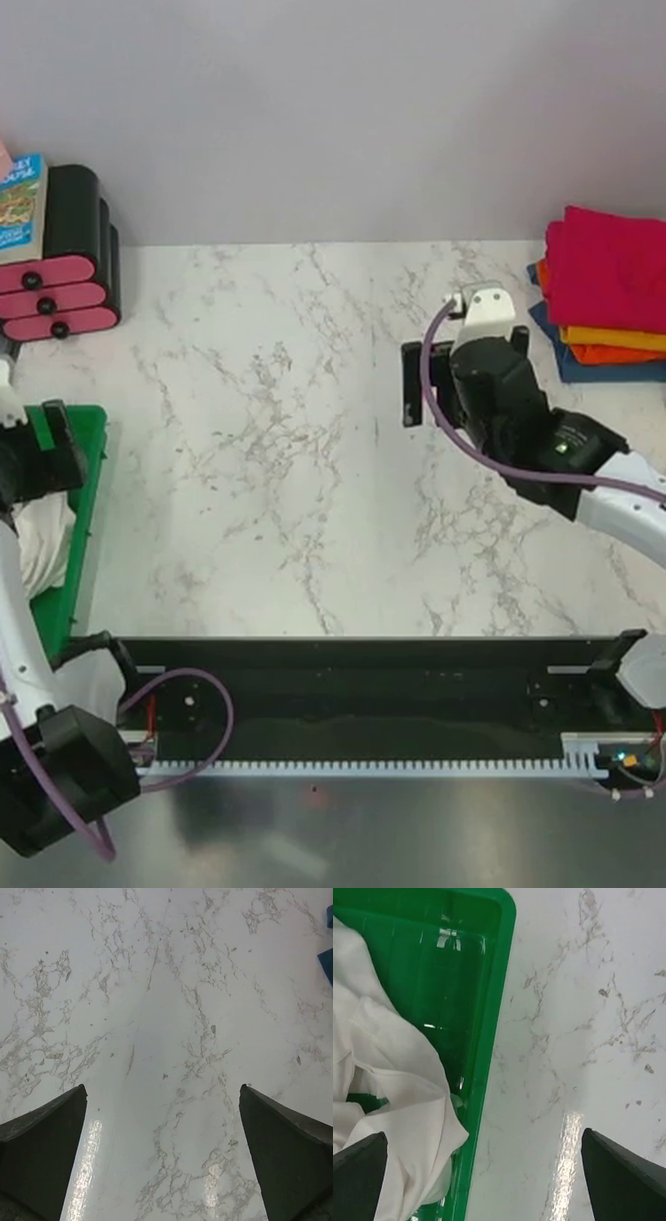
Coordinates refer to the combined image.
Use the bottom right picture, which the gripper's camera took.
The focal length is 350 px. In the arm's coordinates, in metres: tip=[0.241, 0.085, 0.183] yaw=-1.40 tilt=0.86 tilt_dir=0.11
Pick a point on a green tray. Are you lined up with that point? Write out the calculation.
Green tray: at (494, 986)
Going straight down, the gripper lands at: (474, 1115)
Gap right in the image ≈ 0.017 m
Gap up in the image ≈ 0.097 m
Image right, in the arm's axes = (cos(yaw), sin(yaw)) = (cos(-1.40), sin(-1.40)) = (0.170, -0.985)
Image up, in the arm's axes = (-sin(yaw), cos(yaw)) = (0.985, 0.170)
Move = gap right × image right + gap up × image up = 0.017 × (0.170, -0.985) + 0.097 × (0.985, 0.170) = (0.098, 0.000) m
New position = tip + move = (0.241, 0.085) + (0.098, 0.000) = (0.339, 0.085) m
Distance to move = √(0.098² + 0.000²) = 0.098 m
Lined up (within 0.02 m)? 0.098 ≥ 0.02, so no
